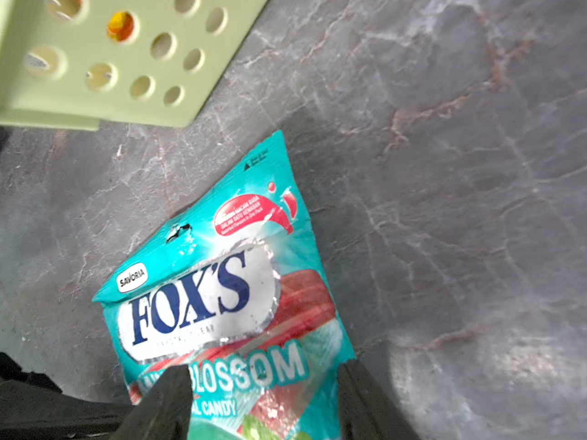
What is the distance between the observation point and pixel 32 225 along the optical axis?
0.200m

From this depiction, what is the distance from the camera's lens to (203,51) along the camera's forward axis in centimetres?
10.6

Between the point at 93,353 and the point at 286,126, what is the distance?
18.3 centimetres

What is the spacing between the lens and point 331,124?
11.7cm

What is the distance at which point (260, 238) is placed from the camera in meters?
0.106

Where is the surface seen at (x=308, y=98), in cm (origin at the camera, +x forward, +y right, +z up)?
(11.9, 0.5, 4.4)

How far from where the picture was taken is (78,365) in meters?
0.195

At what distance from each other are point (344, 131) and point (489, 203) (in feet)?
0.168

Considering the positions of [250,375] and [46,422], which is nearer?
[250,375]

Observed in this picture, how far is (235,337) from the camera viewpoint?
106 millimetres

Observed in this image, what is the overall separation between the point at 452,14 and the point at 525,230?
2.60 inches

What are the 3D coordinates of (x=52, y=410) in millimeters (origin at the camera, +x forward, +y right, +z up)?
(128, -107, -79)

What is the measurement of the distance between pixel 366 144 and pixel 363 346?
0.071 metres

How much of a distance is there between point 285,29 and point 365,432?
0.125 m

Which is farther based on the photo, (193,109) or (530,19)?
(193,109)

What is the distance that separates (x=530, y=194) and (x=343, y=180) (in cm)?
5.6

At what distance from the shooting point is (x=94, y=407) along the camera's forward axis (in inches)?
5.22

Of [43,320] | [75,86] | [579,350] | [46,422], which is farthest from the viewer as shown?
[43,320]

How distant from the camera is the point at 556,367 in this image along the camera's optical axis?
0.102 m

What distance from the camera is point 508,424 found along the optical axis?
0.108 m

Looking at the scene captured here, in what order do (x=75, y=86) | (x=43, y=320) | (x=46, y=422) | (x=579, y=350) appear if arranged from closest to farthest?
(x=75, y=86) → (x=579, y=350) → (x=46, y=422) → (x=43, y=320)

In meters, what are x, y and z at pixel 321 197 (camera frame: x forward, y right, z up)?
(0.122, 0.010, 0.009)

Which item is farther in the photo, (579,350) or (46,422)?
(46,422)
